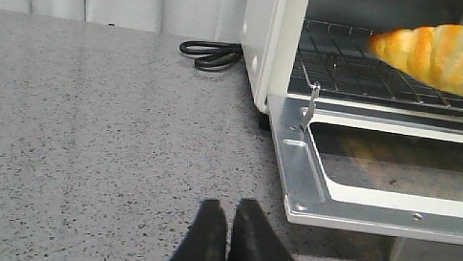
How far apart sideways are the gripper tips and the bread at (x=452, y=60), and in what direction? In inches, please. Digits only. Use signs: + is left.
-7.2

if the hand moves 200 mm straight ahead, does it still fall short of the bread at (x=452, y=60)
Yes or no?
yes

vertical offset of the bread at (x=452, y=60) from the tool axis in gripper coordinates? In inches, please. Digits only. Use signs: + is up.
-1.3

